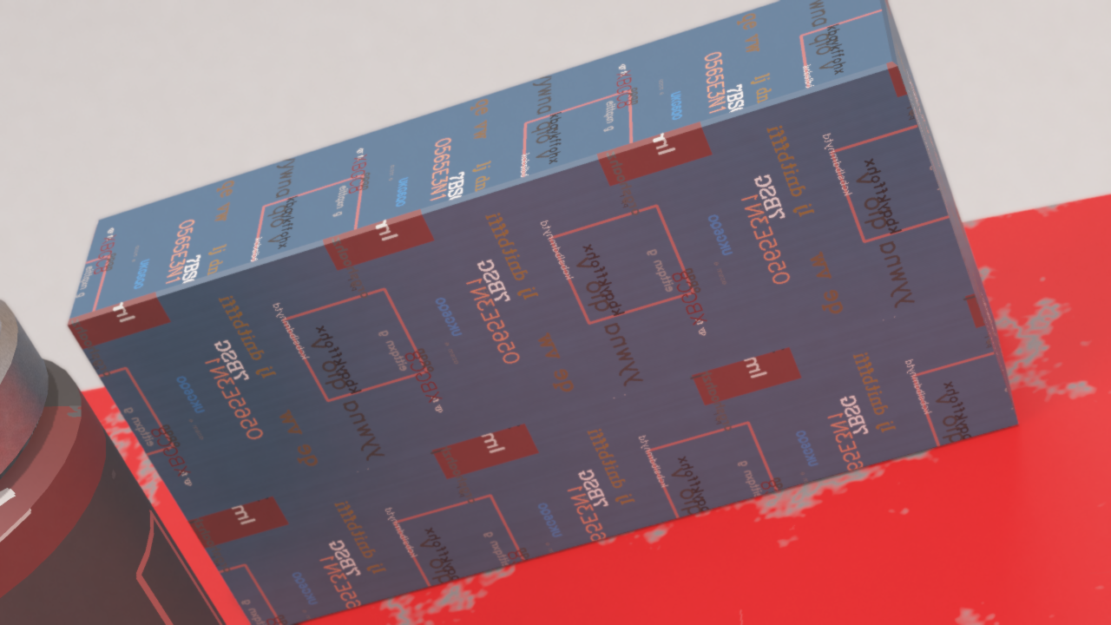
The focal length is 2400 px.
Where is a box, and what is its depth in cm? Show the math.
Pixel: (551, 312)
Opposite edges: (146, 454), (952, 195)
Apparent size = √((952 - 146)² + (454 - 195)²) = 847 px
Physical size ≈ 17.4 cm
Depth = focal length · physical size / apparent size = 2400 · 17.4 / 847 = 49.3 cm
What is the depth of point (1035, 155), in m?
1.641
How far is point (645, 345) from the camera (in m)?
0.481
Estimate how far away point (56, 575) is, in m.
0.400
